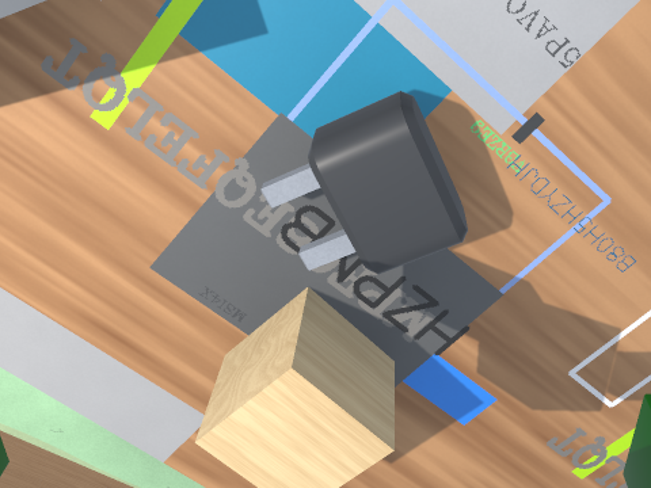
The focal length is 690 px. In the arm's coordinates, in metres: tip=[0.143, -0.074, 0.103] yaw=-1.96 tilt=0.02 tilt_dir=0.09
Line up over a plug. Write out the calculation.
Plug: at (377, 187)
Where the gripper would land: (345, 210)
Offset right in the picture ≈ 0.008 m
Offset up in the picture ≈ 0.007 m
Picture right, in the arm's axes = (cos(yaw), sin(yaw)) = (cos(-1.96), sin(-1.96)) = (-0.379, -0.925)
Picture up, in the arm's axes = (-sin(yaw), cos(yaw)) = (0.925, -0.379)
Move = offset right × picture right + offset up × picture up = 0.008 × (-0.379, -0.925) + 0.007 × (0.925, -0.379) = (0.003, -0.010) m
Goal = tip + move = (0.143, -0.074) + (0.003, -0.010) = (0.146, -0.084) m
Length of the move = √(0.003² + (-0.010)²) = 0.010 m
Already lined up (within 0.02 m)? 0.010 < 0.02, so yes
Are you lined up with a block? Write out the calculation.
Block: at (301, 400)
Where the gripper would land: (345, 210)
Offset right in the picture ≈ -0.011 m
Offset up in the picture ≈ -0.050 m
Picture right, in the arm's axes = (cos(yaw), sin(yaw)) = (cos(-1.96), sin(-1.96)) = (-0.379, -0.925)
Picture up, in the arm's axes = (-sin(yaw), cos(yaw)) = (0.925, -0.379)
Move = offset right × picture right + offset up × picture up = -0.011 × (-0.379, -0.925) + (-0.050) × (0.925, -0.379) = (-0.042, 0.029) m
Goal = tip + move = (0.143, -0.074) + (-0.042, 0.029) = (0.101, -0.045) m
Length of the move = √((-0.042)² + 0.029²) = 0.051 m
Lined up (within 0.02 m)? 0.051 ≥ 0.02, so no
